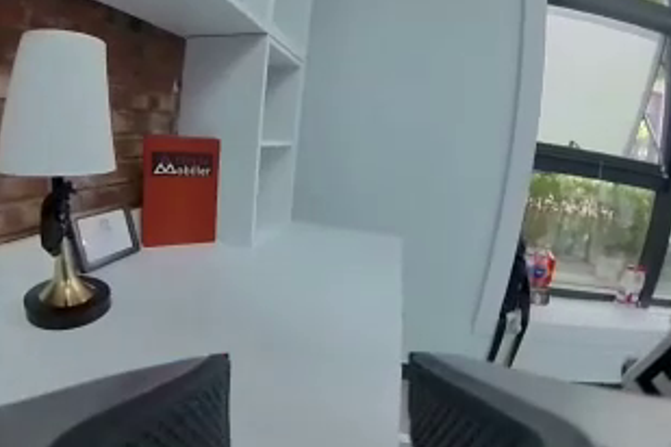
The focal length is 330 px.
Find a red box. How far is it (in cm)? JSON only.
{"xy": [181, 187], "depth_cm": 72.2}
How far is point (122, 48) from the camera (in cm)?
66.3
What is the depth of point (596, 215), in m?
1.47
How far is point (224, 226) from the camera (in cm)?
80.2
